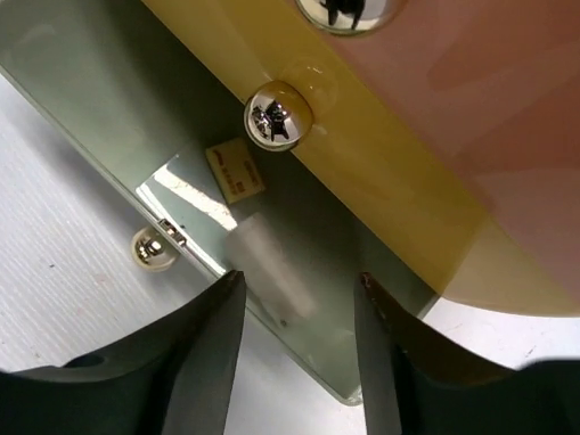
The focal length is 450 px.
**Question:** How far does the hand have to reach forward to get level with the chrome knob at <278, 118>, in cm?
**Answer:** 3.6 centimetres

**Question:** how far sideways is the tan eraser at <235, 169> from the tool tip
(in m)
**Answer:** left: 0.039 metres

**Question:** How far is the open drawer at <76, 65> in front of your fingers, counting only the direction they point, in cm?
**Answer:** 10.6 centimetres

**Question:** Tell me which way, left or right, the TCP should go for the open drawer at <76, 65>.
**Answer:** left

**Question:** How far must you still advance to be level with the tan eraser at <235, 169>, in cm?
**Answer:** 9.9 centimetres

